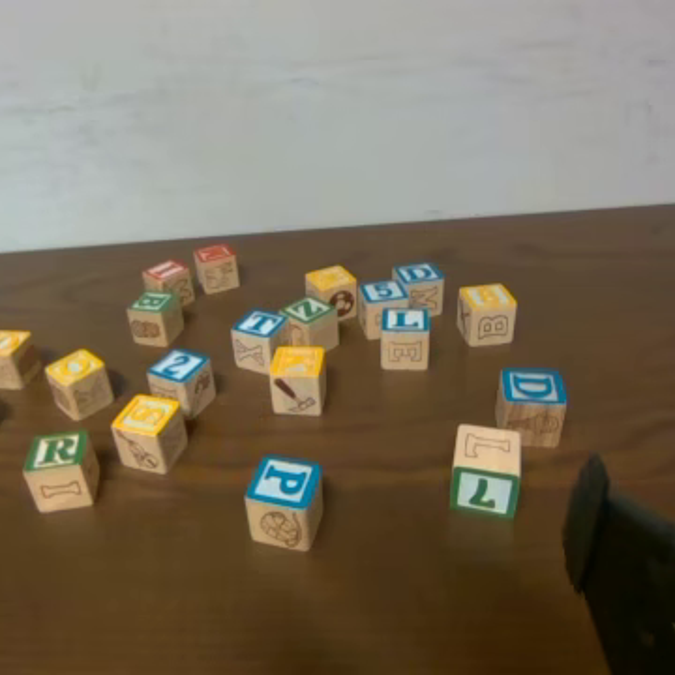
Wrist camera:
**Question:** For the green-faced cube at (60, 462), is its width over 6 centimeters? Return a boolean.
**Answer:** false

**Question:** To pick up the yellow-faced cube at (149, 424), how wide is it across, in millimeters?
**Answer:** about 43 millimeters

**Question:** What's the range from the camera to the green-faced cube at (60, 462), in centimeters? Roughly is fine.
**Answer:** about 32 centimeters

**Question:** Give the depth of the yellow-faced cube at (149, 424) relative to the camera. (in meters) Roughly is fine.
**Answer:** about 0.33 meters

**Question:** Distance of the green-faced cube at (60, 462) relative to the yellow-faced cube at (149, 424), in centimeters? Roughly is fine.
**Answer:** about 5 centimeters

